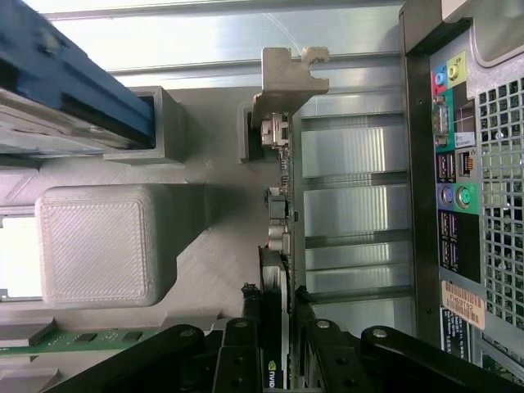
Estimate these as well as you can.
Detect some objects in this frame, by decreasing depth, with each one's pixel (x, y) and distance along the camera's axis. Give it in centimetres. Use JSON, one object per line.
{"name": "green circuit board", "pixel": [57, 341], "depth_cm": 20.2}
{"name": "green circuit board", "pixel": [489, 363], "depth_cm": 19.7}
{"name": "blue plastic part", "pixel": [440, 77], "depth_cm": 18.8}
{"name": "blue plastic part", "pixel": [52, 71], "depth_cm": 9.0}

